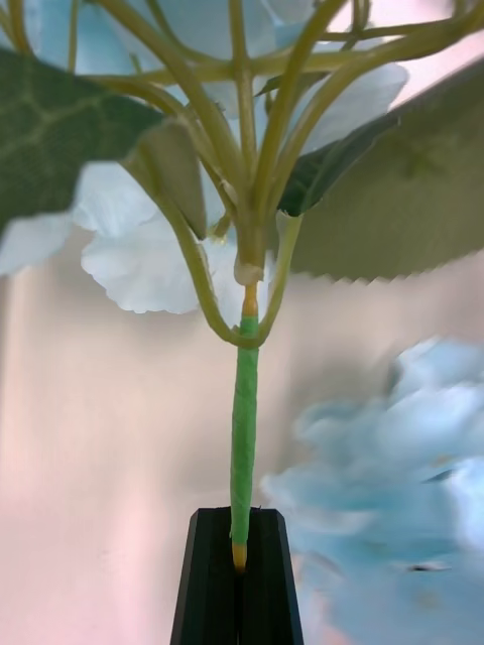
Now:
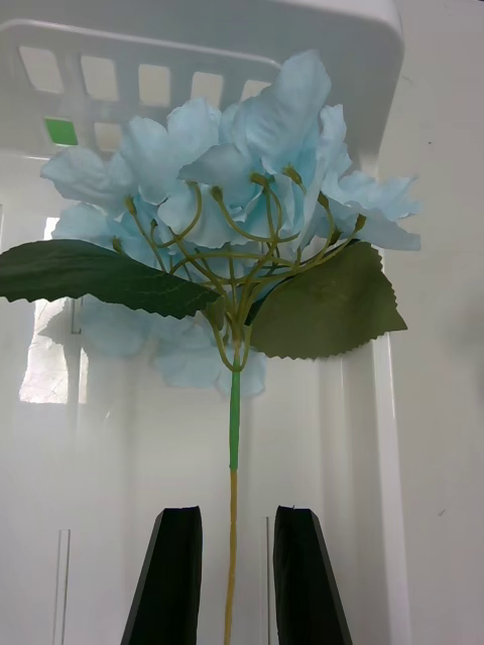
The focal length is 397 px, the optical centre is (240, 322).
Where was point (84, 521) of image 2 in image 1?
out of view
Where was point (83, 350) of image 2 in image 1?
out of view
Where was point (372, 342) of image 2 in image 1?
out of view
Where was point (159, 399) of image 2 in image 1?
out of view
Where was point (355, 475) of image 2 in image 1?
out of view
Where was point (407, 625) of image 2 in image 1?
out of view
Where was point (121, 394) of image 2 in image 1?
out of view
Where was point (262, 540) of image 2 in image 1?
out of view
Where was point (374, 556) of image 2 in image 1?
out of view
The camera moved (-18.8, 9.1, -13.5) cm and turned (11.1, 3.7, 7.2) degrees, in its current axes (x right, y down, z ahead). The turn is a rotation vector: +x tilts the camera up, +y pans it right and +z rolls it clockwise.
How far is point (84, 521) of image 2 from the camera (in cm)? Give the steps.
Match in image 1: out of view, so can't triangulate
Depth ≈ 20.9 cm
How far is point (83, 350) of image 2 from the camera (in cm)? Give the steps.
Match in image 1: out of view, so can't triangulate
Depth ≈ 22.5 cm
